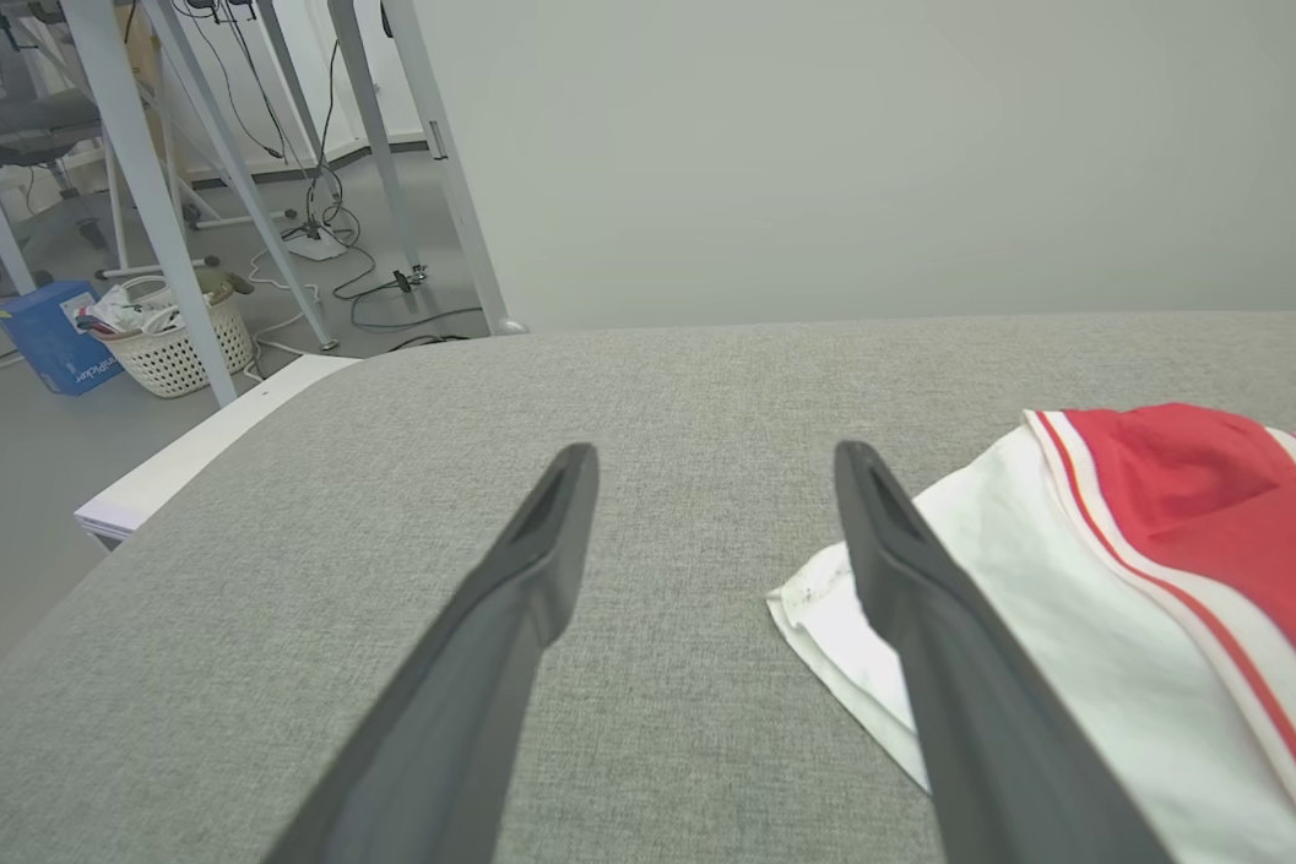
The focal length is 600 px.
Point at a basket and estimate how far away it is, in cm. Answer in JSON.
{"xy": [160, 359], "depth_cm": 107.1}
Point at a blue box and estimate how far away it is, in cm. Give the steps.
Pixel: (72, 363)
Edges: (38, 289), (82, 392)
Span in pixels = sqrt((82 - 38)^2 + (392 - 289)^2) = 112 px
Actual span: about 21.1 cm
Depth = focal length * actual span / span in pixels = 600 * 21.1 / 112 = 113.0 cm
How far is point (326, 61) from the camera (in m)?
2.22
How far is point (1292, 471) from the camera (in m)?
0.19
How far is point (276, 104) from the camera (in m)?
2.14
